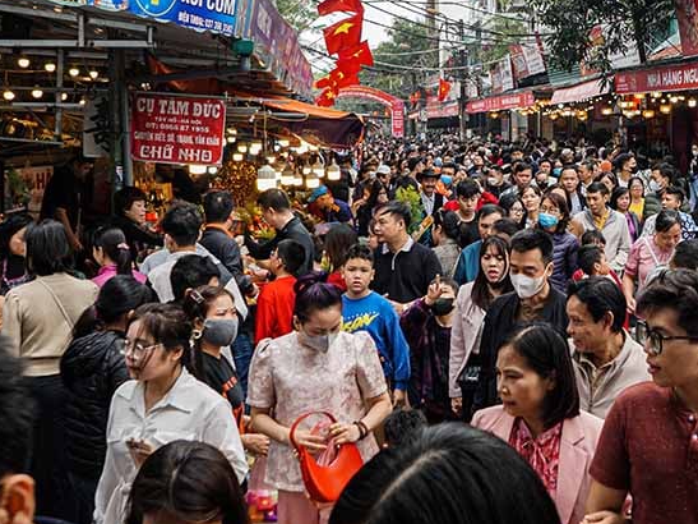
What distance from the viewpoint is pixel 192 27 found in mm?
8204

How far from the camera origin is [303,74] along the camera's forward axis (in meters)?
18.5

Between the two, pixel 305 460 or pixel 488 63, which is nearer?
pixel 305 460

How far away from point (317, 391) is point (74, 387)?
1087 mm

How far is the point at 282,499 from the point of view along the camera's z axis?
4.93 metres

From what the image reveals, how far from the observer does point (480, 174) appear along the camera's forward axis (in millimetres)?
20806

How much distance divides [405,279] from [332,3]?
11866mm

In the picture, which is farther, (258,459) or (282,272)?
(282,272)

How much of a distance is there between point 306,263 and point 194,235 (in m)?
0.91

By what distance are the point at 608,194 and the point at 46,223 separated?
7244 mm

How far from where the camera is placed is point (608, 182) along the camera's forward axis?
11.9 m

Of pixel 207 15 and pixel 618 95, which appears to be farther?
pixel 618 95

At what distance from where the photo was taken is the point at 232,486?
2.94m

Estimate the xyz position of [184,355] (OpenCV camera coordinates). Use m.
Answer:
(-0.70, 0.40, 4.47)

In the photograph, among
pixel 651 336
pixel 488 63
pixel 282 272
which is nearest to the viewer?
pixel 651 336

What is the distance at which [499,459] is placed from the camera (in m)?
1.69

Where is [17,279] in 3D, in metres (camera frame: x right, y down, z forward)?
(-2.51, 0.13, 8.12)

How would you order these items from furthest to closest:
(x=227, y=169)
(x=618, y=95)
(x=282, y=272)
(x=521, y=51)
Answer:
(x=521, y=51), (x=618, y=95), (x=227, y=169), (x=282, y=272)

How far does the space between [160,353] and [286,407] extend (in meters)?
0.95

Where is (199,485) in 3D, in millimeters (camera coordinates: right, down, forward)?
(-405, 608, 2863)

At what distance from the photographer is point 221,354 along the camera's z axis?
577cm

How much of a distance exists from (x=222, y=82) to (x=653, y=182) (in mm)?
6469

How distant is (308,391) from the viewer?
4.85 metres
